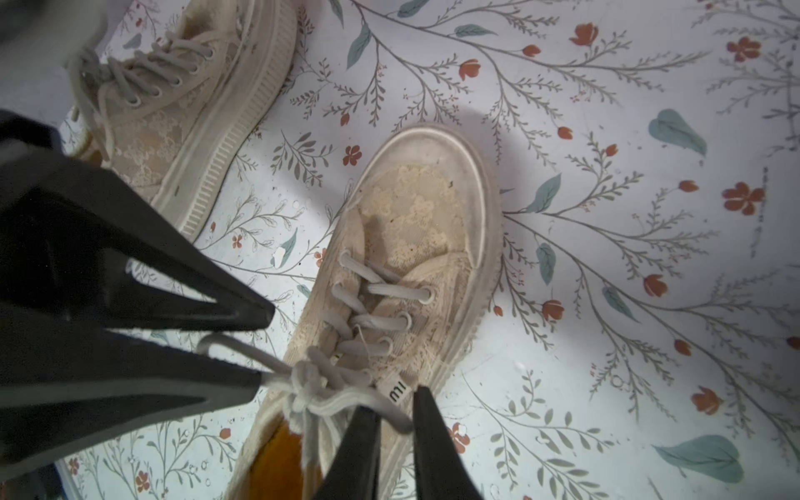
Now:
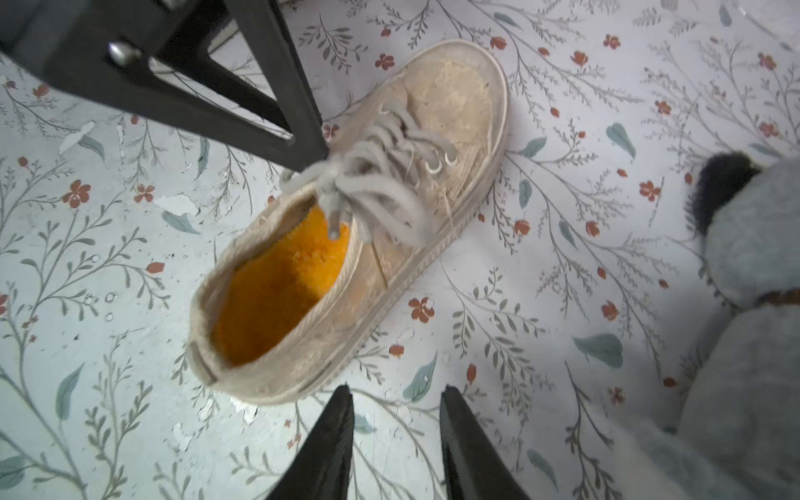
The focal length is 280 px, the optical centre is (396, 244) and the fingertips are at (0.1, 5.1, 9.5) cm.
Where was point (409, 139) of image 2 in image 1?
[369, 303]
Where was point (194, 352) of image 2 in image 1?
out of view
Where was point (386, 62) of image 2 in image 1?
[353, 156]
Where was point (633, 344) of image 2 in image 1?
[756, 445]
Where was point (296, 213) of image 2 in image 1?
[272, 430]
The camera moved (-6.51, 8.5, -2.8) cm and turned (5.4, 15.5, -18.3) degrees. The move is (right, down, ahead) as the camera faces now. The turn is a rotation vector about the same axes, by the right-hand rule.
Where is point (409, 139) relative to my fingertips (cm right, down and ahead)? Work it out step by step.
Same point in image 1: (369, 303)
Lens distortion: small
Corrected for the turn = (369, 303) rotated by (-5.4, -15.5, 18.3) degrees = (264, 311)
Parallax in y = 311 - 139 = 172 px
Pixels from centre = 311 - 244 = 67 px
Depth = (focal length × move down - pixels from centre × move ahead) / parallax = (280 × 8.5 - 67 × (-2.8)) / 172 = (2380 - (-187.6)) / 172 = 2567.6 / 172 = 14.9 cm
Right of the camera ≈ 0.7 cm
Down from the camera ≈ -5.2 cm
From the fingertips = (right, down, depth) - fingertips = (0.7, -5.2, 14.9) - (0.1, 5.1, 9.5) = (0.6, -10.3, 5.4) cm
Between the fingers? no
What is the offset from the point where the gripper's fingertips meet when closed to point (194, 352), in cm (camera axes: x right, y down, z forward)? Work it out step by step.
Same point in image 1: out of view, so can't triangulate
Estimated depth ≈ 9.9 cm
Right of the camera ≈ -7.2 cm
Down from the camera ≈ 3.5 cm
From the fingertips = (right, down, depth) - fingertips = (-7.2, 3.5, 9.9) - (0.1, 5.1, 9.5) = (-7.3, -1.6, 0.4) cm
Between the fingers? no
